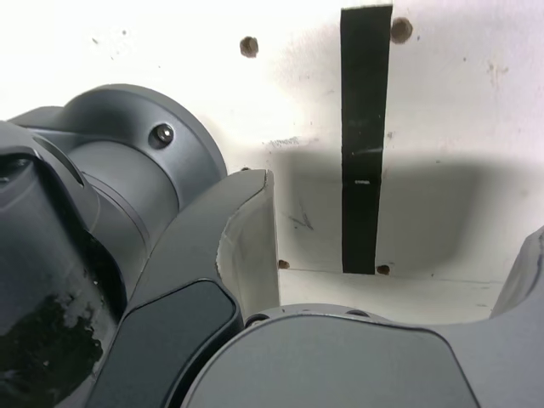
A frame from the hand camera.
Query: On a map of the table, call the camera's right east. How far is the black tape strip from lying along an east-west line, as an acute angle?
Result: 83°
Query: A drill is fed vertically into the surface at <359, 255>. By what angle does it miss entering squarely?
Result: 1°
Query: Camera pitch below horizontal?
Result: 53°
